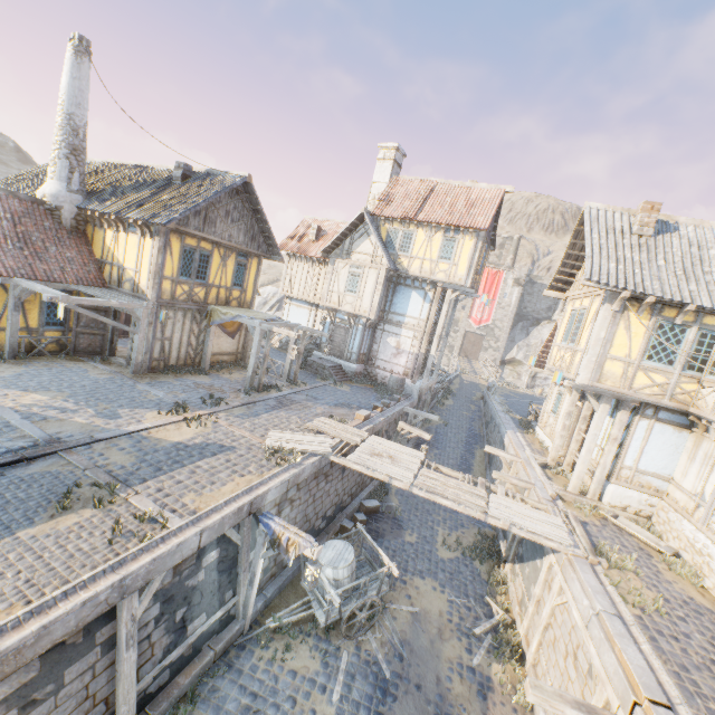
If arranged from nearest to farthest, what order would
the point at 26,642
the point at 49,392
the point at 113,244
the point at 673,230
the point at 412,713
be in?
the point at 26,642 < the point at 412,713 < the point at 49,392 < the point at 673,230 < the point at 113,244

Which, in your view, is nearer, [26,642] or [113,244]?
[26,642]

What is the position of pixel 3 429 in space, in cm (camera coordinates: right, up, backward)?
(-842, -172, -852)

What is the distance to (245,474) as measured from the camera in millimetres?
9086

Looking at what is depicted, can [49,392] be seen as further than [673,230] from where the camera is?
No

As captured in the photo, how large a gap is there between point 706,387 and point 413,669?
11.0 meters

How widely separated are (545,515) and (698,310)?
7422 mm

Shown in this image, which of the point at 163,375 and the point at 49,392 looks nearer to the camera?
the point at 49,392

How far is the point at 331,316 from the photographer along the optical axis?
22344mm

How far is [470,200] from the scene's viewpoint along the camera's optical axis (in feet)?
66.7

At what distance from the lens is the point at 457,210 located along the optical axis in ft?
66.0

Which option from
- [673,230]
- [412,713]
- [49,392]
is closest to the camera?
[412,713]

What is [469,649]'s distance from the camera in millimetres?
9469

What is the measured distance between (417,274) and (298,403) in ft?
34.1

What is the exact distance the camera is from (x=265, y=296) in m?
62.8

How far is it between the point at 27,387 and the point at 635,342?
18603 mm

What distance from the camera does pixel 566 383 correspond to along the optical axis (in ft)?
39.2

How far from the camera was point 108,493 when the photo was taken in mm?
7281

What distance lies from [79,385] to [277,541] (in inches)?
360

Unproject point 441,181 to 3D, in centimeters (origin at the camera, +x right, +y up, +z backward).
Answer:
(512, 1067, -2169)

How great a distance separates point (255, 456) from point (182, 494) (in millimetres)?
2524

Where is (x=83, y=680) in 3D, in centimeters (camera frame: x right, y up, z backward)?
(-407, -480, -530)

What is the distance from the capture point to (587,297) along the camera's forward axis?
41.4ft
